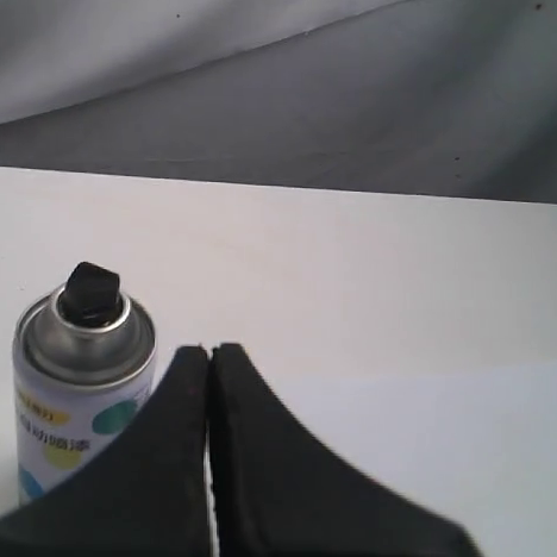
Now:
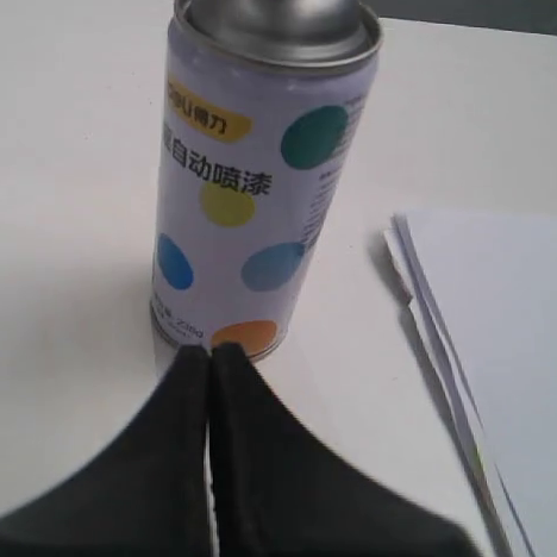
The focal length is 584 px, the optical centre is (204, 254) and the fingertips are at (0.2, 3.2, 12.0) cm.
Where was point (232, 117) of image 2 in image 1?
[56, 412]
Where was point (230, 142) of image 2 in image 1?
[57, 425]
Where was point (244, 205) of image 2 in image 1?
[73, 458]
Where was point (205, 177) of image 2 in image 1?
[44, 440]
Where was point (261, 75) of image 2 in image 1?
[74, 392]
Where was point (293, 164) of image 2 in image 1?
[102, 433]
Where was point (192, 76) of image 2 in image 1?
[30, 388]
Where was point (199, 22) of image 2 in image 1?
[34, 356]
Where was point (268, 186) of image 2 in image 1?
[88, 446]
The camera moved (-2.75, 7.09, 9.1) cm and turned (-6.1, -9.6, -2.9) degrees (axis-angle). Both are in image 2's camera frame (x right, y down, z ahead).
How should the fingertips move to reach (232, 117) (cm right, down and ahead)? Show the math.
Match in image 1: (56, 412)
Lens distortion: small
With the camera's turn undone = (56, 412) rotated by (6.1, 9.6, 2.9) degrees = (153, 339)
Parallax in y = 339 - 117 = 222 px
Pixels from centre = 339 - 254 = 85 px
Depth = (focal length · move down - pixels from centre · move ahead) / parallax = (584 · 7.09 - 85 · 9.1) / 222 = (4140.56 - 773.5) / 222 = 3367.06 / 222 = 15.2 cm
Right of the camera = (x - centre x) · depth / focal length = (232 - 204) · 15.2 / 584 = 0.7 cm
Down from the camera = (y - centre y) · depth / focal length = (117 - 254) · 15.2 / 584 = -3.6 cm
Offset = (right, down, depth) - fingertips = (0.7, -3.6, 15.2) - (0.2, 3.2, 12.0) = (0.5, -6.8, 3.2) cm
Between the fingers? no
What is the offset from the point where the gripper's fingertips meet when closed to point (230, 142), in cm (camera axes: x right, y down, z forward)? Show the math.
Match in image 1: (57, 425)
Lens distortion: small
With the camera's turn undone = (57, 425) rotated by (6.1, 9.6, 2.9) degrees = (154, 351)
Parallax in y = 351 - 142 = 209 px
Pixels from centre = 351 - 254 = 97 px
Depth = (focal length · move down - pixels from centre · move ahead) / parallax = (584 · 7.09 - 97 · 9.1) / 209 = (4140.56 - 882.7) / 209 = 3257.86 / 209 = 15.6 cm
Right of the camera = (x - centre x) · depth / focal length = (230 - 204) · 15.6 / 584 = 0.7 cm
Down from the camera = (y - centre y) · depth / focal length = (142 - 254) · 15.6 / 584 = -3.0 cm
Offset = (right, down, depth) - fingertips = (0.7, -3.0, 15.6) - (0.2, 3.2, 12.0) = (0.5, -6.2, 3.6) cm
Between the fingers? no
